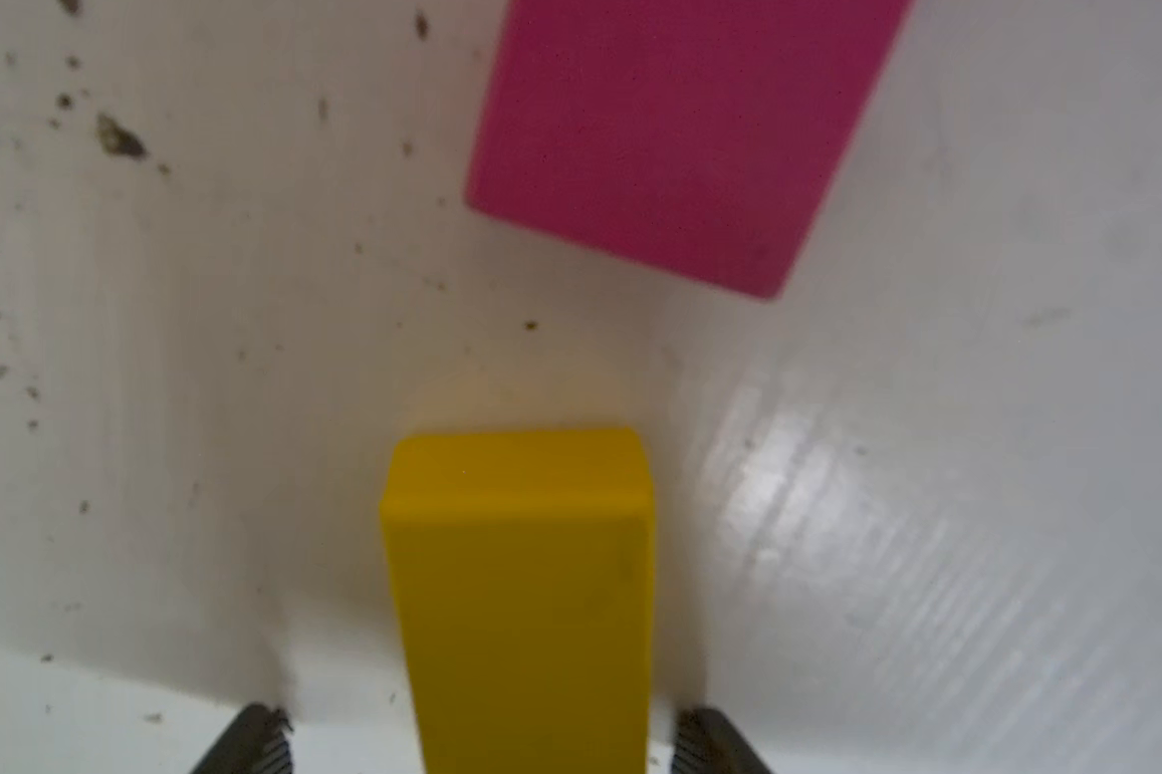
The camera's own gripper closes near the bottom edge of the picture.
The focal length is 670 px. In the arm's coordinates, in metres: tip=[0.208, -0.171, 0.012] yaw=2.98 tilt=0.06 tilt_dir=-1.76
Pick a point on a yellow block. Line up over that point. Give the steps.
Yellow block: at (521, 648)
Where the gripper would land: (485, 741)
Error right in the image ≈ 0.004 m
Error up in the image ≈ 0.027 m
Image right, in the arm's axes = (cos(yaw), sin(yaw)) = (cos(2.98), sin(2.98)) = (-0.987, 0.161)
Image up, in the arm's axes = (-sin(yaw), cos(yaw)) = (-0.161, -0.987)
Move = error right × image right + error up × image up = 0.004 × (-0.987, 0.161) + 0.027 × (-0.161, -0.987) = (-0.008, -0.026) m
Target = tip + move = (0.208, -0.171) + (-0.008, -0.026) = (0.200, -0.197) m
Length of the move = √((-0.008)² + (-0.026)²) = 0.027 m
Lined up before moving (within 0.02 m)? 0.027 ≥ 0.02, so no
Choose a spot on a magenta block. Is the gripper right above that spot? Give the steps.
Magenta block: at (712, 23)
Where the gripper would land: (485, 741)
Error right in the image ≈ 0.016 m
Error up in the image ≈ 0.086 m
Image right, in the arm's axes = (cos(yaw), sin(yaw)) = (cos(2.98), sin(2.98)) = (-0.987, 0.161)
Image up, in the arm's axes = (-sin(yaw), cos(yaw)) = (-0.161, -0.987)
Move = error right × image right + error up × image up = 0.016 × (-0.987, 0.161) + 0.086 × (-0.161, -0.987) = (-0.030, -0.082) m
Target = tip + move = (0.208, -0.171) + (-0.030, -0.082) = (0.178, -0.253) m
Length of the move = √((-0.030)² + (-0.082)²) = 0.087 m
Lined up (within 0.02 m)? 0.087 ≥ 0.02, so no
